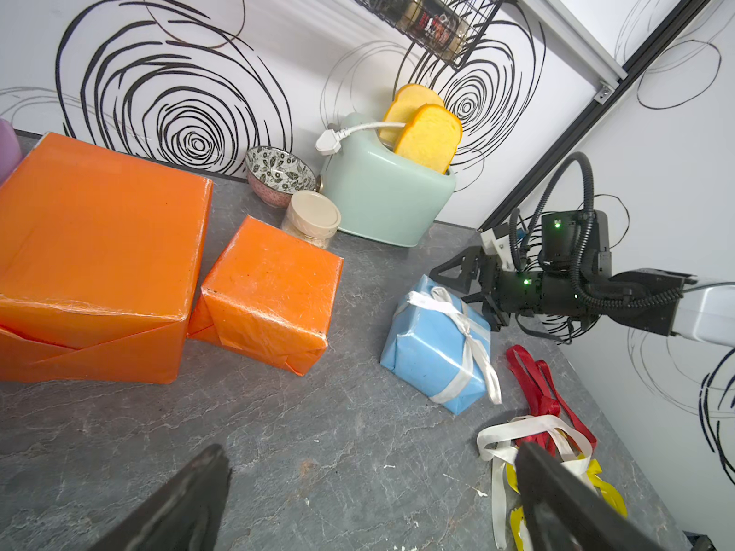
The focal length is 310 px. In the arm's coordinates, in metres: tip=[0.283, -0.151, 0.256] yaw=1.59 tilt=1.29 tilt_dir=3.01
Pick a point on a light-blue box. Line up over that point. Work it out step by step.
Light-blue box: at (423, 350)
Spot straight below the gripper: (222, 549)
Offset right in the image: about 0.174 m
Offset up in the image: about 0.187 m
Image right, in the arm's axes = (cos(yaw), sin(yaw)) = (cos(1.59), sin(1.59)) = (-0.019, 1.000)
Image up, in the arm's axes = (-sin(yaw), cos(yaw)) = (-1.000, -0.019)
Move = offset right * image right + offset up * image up = 0.174 * (-0.019, 1.000) + 0.187 * (-1.000, -0.019) = (-0.190, 0.170) m
New position = tip + move = (0.283, -0.151) + (-0.190, 0.170) = (0.093, 0.019) m
Length of the move = sqrt((-0.190)^2 + 0.170^2) = 0.255 m
Lined up already (within 0.02 m)? 0.255 >= 0.02, so no
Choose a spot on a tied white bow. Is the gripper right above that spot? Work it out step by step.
Tied white bow: at (435, 302)
Spot straight below the gripper: (222, 549)
Offset right in the image: about 0.191 m
Offset up in the image: about 0.255 m
Image right, in the arm's axes = (cos(yaw), sin(yaw)) = (cos(1.59), sin(1.59)) = (-0.019, 1.000)
Image up, in the arm's axes = (-sin(yaw), cos(yaw)) = (-1.000, -0.019)
Move = offset right * image right + offset up * image up = 0.191 * (-0.019, 1.000) + 0.255 * (-1.000, -0.019) = (-0.259, 0.186) m
New position = tip + move = (0.283, -0.151) + (-0.259, 0.186) = (0.024, 0.035) m
Length of the move = sqrt((-0.259)^2 + 0.186^2) = 0.319 m
Lined up (within 0.02 m)? 0.319 >= 0.02, so no
